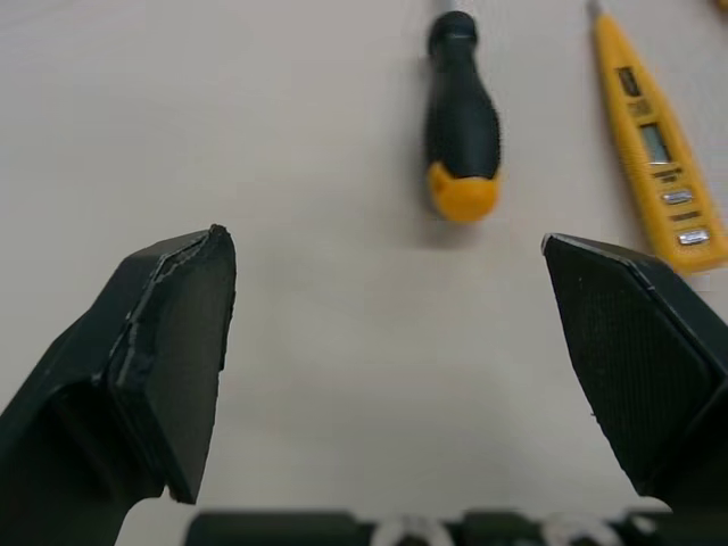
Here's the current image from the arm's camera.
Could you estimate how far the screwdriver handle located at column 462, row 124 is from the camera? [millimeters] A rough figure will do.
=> 157
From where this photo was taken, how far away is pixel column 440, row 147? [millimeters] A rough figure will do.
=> 157
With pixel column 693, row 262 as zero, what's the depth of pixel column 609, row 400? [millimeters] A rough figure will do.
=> -62
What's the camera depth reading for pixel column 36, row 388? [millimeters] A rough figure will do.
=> 53
